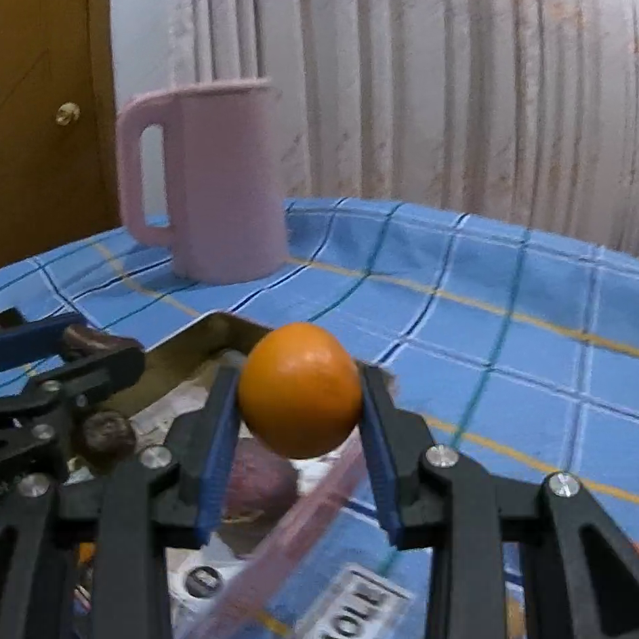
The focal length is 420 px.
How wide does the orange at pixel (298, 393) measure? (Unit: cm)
3.4 centimeters
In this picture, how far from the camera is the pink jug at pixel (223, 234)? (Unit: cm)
43.3 centimeters
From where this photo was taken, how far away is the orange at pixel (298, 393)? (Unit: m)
0.099 meters
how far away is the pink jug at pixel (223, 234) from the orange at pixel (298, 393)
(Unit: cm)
35.0 centimeters
